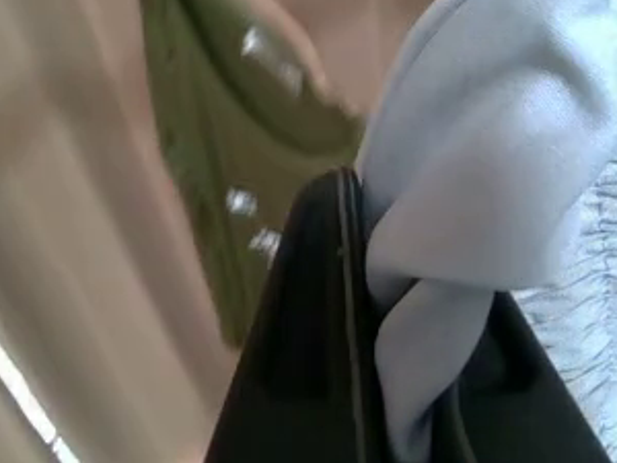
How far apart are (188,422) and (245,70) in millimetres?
768

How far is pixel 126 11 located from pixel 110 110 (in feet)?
0.39

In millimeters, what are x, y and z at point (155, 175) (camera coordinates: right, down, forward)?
(-198, -72, 865)

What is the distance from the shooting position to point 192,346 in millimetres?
1052

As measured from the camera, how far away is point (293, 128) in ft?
1.83

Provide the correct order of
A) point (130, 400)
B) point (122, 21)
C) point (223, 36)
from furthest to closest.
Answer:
point (130, 400)
point (122, 21)
point (223, 36)

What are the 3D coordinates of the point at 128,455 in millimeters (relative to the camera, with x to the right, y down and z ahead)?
(-299, 373, 1115)

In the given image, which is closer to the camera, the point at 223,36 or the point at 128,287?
the point at 223,36

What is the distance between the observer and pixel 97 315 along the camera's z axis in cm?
95.2

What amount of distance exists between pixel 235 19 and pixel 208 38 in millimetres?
31

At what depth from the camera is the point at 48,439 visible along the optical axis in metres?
1.02

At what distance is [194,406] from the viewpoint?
3.698 feet

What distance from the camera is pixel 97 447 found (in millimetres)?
1072

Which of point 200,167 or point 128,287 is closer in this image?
point 200,167

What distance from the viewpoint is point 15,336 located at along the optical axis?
2.957 ft

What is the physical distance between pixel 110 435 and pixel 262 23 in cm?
79.0

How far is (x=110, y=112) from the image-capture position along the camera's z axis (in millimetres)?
790

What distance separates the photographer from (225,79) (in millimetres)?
555

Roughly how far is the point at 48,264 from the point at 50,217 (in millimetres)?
72

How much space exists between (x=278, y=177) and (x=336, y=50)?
1.087ft

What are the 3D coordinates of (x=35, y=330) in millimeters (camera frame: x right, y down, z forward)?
(-373, 135, 916)

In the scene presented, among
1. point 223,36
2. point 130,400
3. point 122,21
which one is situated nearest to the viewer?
point 223,36
